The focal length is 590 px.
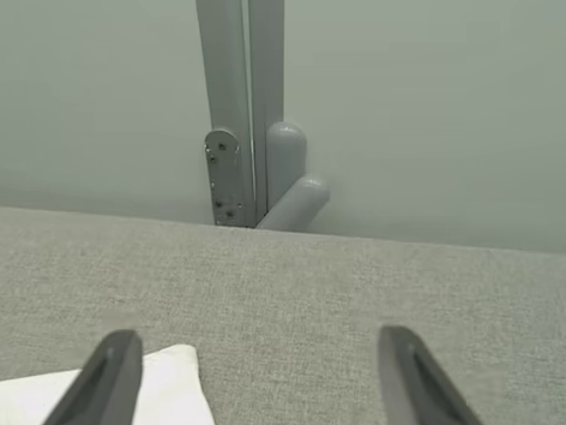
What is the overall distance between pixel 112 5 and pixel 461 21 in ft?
0.85

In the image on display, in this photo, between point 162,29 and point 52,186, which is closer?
point 162,29

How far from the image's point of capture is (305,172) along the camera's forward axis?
55.1 centimetres

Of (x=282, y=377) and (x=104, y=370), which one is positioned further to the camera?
(x=282, y=377)

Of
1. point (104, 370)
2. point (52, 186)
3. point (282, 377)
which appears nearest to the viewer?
point (104, 370)

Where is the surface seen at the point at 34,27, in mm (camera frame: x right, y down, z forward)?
(-207, -153, 497)

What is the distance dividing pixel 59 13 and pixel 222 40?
0.440 ft

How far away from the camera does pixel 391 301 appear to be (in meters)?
0.28

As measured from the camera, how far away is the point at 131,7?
0.48 meters

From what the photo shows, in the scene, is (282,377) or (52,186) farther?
(52,186)

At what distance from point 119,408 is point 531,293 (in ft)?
0.82

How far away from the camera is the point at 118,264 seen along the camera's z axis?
0.979 feet

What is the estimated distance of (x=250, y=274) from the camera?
295 mm

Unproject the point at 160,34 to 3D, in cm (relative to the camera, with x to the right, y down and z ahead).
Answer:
(-9.9, -14.1, 48.8)

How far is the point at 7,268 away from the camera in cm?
29.4

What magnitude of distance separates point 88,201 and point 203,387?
0.43 metres

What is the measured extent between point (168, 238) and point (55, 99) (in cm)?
29.7

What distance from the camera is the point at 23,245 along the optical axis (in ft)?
1.01

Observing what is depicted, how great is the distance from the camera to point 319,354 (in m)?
0.25

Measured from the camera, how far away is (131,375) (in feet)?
0.32

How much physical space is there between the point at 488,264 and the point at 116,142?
1.259 ft

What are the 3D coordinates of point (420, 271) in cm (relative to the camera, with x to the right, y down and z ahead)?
(6.8, 3.0, 30.0)

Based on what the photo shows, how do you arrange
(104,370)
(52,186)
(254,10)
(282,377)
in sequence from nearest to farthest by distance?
1. (104,370)
2. (282,377)
3. (254,10)
4. (52,186)
